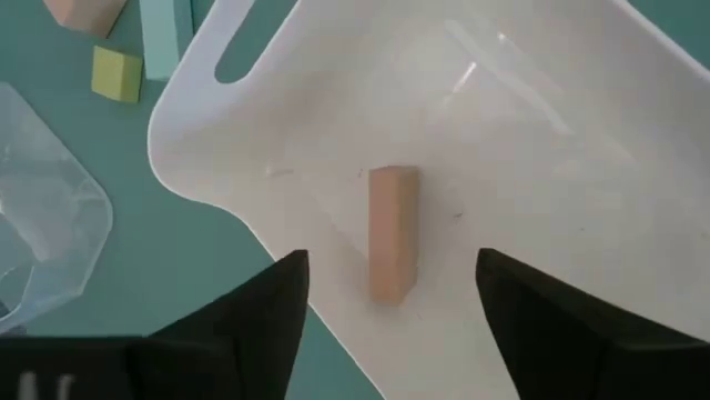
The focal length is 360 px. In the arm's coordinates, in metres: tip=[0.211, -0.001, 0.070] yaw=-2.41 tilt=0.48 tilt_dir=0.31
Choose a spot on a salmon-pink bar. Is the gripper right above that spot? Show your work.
Salmon-pink bar: pixel (394, 232)
Spot straight below the gripper: (441, 218)
Offset right in the picture ≈ -0.014 m
Offset up in the picture ≈ -0.002 m
Picture right, in the arm's axes = (cos(yaw), sin(yaw)) = (cos(-2.41), sin(-2.41)) = (-0.744, -0.668)
Picture up, in the arm's axes = (-sin(yaw), cos(yaw)) = (0.668, -0.744)
Move = offset right × picture right + offset up × picture up = -0.014 × (-0.744, -0.668) + (-0.002) × (0.668, -0.744) = (0.009, 0.011) m
New position = tip + move = (0.211, -0.001) + (0.009, 0.011) = (0.220, 0.010) m
Length of the move = √(0.009² + 0.011²) = 0.014 m
Lined up (within 0.02 m)? 0.014 < 0.02, so yes
